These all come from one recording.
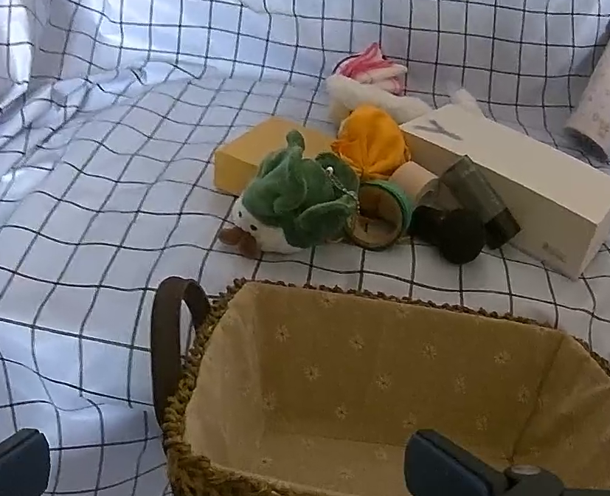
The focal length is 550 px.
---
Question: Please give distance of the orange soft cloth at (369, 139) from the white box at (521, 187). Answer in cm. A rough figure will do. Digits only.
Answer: 12

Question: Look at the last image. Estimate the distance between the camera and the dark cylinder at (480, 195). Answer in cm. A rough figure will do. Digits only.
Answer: 38

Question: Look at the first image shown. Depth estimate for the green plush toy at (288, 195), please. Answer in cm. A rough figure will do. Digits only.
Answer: 34

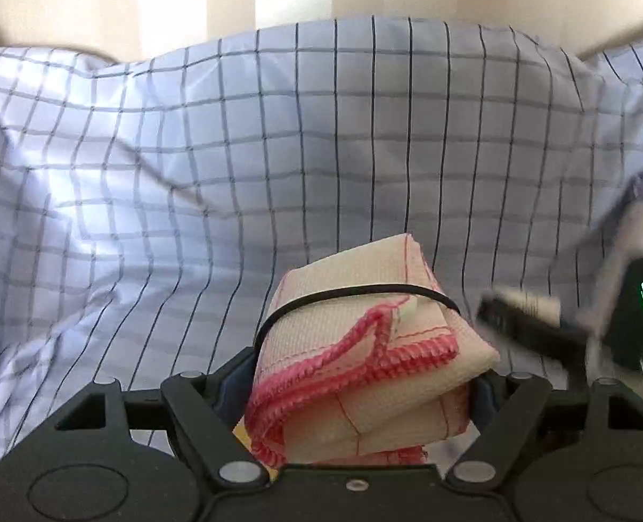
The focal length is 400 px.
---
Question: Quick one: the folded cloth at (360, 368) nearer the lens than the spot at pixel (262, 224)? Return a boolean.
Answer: True

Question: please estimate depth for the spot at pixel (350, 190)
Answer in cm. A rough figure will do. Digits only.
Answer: 41

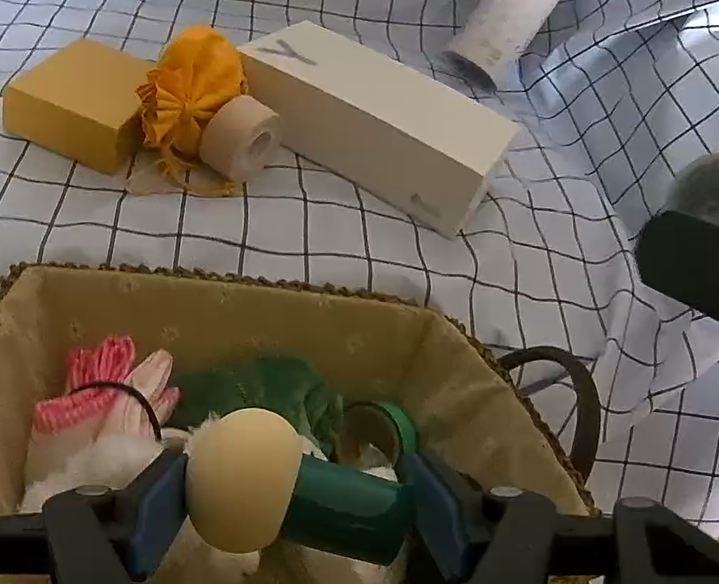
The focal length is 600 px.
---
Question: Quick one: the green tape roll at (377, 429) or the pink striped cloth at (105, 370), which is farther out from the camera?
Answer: green tape roll

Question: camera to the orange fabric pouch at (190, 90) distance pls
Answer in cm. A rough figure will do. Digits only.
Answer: 31

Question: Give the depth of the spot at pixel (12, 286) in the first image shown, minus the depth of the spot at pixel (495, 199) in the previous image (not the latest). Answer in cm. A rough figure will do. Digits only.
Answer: -5

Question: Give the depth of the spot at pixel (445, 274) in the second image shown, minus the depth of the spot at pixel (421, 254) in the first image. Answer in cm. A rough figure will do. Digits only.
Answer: 7

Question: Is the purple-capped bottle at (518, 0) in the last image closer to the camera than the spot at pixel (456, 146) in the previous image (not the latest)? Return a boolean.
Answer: False

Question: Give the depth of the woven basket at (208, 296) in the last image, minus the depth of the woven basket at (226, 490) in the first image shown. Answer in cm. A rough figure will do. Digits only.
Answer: 12

